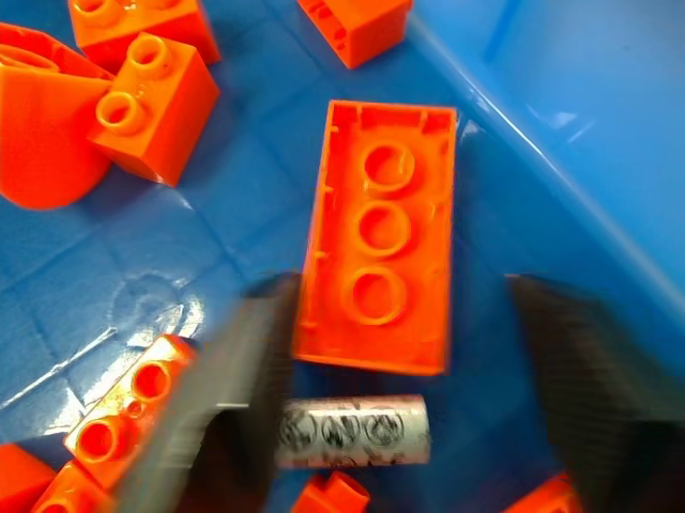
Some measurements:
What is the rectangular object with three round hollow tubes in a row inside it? It is a toy building brick turned upside down.
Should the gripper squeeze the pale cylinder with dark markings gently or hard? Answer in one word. Gently
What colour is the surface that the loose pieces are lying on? Blue
I'm checking: the surface at (158, 135) further than 21 cm from the camera? no
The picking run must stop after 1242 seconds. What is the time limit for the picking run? 1242 seconds
Could you check which is nearer to the camera, the surface at (244, 198) or the long orange brick at (381, 281)? the long orange brick at (381, 281)
How far from the camera would you say the spot at (352, 430) is? Roughly is fine. roughly 9 cm
